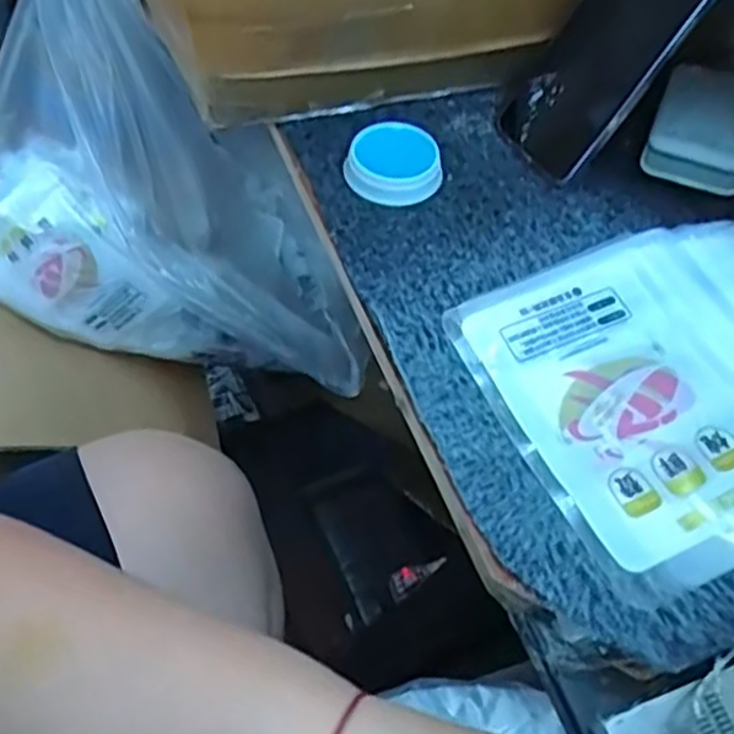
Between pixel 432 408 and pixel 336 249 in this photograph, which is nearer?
pixel 432 408

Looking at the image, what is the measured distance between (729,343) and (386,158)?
22.9 centimetres

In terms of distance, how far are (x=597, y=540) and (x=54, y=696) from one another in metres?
0.24

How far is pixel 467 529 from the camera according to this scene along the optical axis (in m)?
0.38

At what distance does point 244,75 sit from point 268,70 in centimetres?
1.5

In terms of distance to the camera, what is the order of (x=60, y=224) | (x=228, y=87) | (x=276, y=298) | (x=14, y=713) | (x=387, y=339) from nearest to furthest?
1. (x=14, y=713)
2. (x=387, y=339)
3. (x=228, y=87)
4. (x=60, y=224)
5. (x=276, y=298)

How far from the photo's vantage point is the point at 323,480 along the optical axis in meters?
1.01

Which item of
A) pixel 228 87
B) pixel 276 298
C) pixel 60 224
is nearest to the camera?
pixel 228 87

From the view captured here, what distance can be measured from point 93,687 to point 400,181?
0.34m

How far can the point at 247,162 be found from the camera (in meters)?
0.78

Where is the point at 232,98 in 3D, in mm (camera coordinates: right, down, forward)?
(-87, -174, 508)

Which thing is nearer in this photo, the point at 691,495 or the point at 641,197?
the point at 691,495

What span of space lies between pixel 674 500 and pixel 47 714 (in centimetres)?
28.7

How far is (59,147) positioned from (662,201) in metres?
0.48

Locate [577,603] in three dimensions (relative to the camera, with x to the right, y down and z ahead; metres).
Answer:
(0.094, 0.106, 0.352)

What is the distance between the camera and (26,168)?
676 millimetres

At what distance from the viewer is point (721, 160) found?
0.50m

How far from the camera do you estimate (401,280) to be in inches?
18.03

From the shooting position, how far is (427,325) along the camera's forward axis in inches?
17.33

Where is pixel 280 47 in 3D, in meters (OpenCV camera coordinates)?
(-0.054, -0.199, 0.488)

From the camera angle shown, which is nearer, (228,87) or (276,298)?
(228,87)

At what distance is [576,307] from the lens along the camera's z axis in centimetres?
44.4

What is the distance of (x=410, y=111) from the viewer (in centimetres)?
53.9
